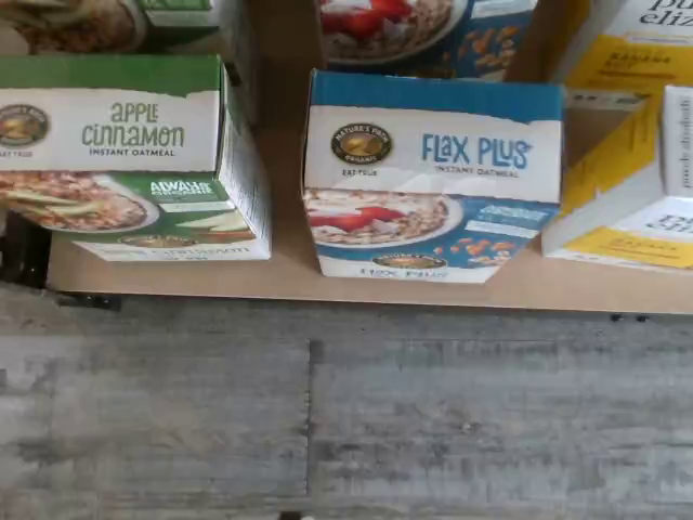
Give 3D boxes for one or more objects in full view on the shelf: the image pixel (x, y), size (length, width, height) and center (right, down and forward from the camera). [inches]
blue oatmeal box: [441, 181]; [4.7, 3.1, 8.1]; [1.6, -1.4, 16.2] in

